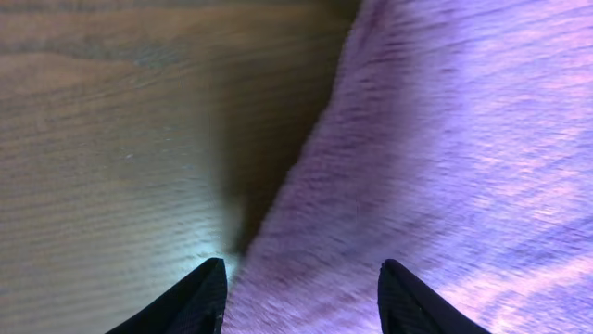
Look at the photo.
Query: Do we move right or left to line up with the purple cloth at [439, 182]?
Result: Right, I think.
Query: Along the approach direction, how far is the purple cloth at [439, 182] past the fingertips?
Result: Estimated 4.5 centimeters.
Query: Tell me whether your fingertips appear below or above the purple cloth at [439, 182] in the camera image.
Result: The fingertips appear below the purple cloth at [439, 182] in the camera image.
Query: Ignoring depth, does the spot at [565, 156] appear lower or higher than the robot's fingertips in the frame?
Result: In the frame, the spot at [565, 156] appears higher than the robot's fingertips.
